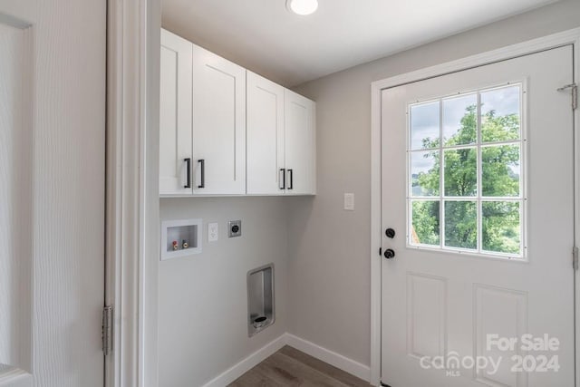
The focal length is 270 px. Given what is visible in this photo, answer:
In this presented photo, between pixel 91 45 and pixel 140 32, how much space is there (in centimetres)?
11

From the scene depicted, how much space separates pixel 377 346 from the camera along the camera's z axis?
1.86 meters

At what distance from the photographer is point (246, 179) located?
162 centimetres

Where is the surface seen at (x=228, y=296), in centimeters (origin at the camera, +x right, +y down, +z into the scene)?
(-44, 75, 192)

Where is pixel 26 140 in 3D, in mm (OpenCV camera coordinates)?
(-503, -102, 508)

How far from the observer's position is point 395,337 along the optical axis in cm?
179

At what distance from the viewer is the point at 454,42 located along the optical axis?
62.6 inches

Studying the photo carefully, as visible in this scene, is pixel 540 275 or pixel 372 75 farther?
pixel 372 75

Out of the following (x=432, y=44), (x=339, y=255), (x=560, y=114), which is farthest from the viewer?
(x=339, y=255)

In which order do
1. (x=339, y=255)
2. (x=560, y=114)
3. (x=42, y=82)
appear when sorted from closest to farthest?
(x=42, y=82), (x=560, y=114), (x=339, y=255)

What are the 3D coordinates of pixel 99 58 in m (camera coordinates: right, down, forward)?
(-0.43, -0.30, 0.59)

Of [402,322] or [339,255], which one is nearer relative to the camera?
[402,322]

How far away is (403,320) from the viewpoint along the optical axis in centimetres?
175

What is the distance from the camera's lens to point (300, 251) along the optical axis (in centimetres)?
230

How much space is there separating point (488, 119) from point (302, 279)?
68.3 inches

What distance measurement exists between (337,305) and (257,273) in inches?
26.8

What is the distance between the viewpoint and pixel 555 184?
131cm

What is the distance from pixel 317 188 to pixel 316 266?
0.65 m

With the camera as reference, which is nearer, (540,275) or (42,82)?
(42,82)

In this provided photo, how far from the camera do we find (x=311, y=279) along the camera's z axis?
2.24m

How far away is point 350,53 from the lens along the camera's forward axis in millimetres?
1800

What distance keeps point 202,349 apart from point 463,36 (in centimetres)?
252

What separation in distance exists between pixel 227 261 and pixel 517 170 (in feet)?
6.01
